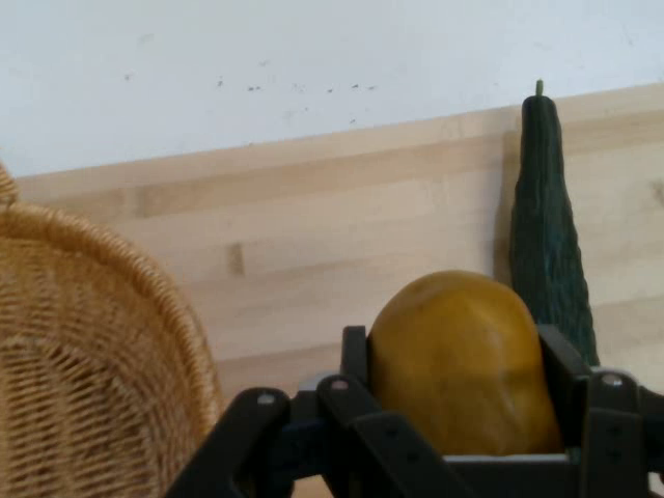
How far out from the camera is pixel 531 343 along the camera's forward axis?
6.29 inches

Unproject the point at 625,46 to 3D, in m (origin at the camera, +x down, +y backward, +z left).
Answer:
(-0.146, -0.457, -0.211)

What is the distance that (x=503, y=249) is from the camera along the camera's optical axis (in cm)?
36.1

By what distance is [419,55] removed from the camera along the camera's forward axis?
0.465 metres

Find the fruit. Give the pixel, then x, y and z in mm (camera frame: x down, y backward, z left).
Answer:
[457, 362], at (28, -152, -30)

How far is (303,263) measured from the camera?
1.200 ft

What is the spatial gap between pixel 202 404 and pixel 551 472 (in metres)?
0.173

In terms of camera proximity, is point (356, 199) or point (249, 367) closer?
point (249, 367)

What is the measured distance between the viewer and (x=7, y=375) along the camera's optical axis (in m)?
0.328

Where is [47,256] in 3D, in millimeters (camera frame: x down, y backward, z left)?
(4, -312, 140)

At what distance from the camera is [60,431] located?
12.30 inches

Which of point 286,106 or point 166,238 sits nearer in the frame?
point 166,238

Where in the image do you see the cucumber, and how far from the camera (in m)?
(549, 228), 0.322 m

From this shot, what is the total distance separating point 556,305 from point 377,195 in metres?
0.129

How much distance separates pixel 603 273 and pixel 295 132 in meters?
0.219

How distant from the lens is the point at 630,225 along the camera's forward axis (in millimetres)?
364

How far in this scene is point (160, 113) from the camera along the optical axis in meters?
0.455

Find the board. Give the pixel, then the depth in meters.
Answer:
[311,249], 0.370 meters

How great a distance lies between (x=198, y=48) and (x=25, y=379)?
27.7 cm

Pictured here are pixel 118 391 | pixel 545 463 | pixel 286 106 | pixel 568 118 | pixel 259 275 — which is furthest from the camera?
pixel 286 106
